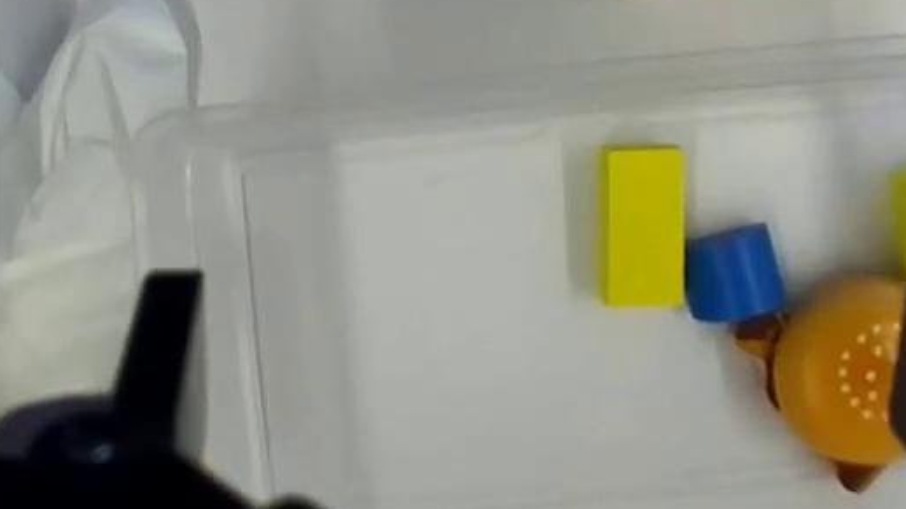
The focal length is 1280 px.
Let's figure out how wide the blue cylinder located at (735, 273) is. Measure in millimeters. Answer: 34 millimeters, roughly.
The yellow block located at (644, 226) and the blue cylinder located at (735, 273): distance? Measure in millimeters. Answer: That's roughly 37 millimeters.
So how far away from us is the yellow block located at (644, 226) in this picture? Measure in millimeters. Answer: That's 481 millimeters.
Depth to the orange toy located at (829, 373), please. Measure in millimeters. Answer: Maybe 467 millimeters.
